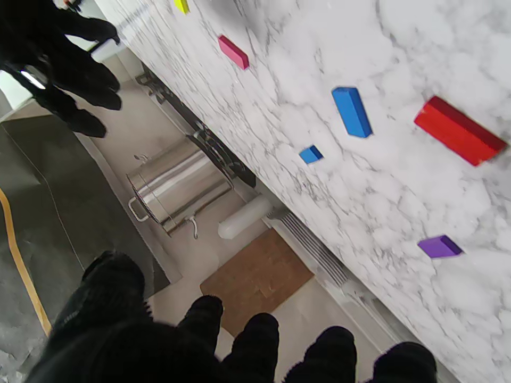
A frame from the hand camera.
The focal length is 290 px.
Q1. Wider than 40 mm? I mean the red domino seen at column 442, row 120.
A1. no

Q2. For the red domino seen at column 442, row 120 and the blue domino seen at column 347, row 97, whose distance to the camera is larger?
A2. The blue domino is the more distant one.

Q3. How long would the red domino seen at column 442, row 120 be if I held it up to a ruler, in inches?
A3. I'd say 1.7 in.

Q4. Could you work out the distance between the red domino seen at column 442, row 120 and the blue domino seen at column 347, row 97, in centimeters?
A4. About 7.0 cm apart.

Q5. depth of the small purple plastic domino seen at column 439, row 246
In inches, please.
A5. Its depth is about 10.0 in.

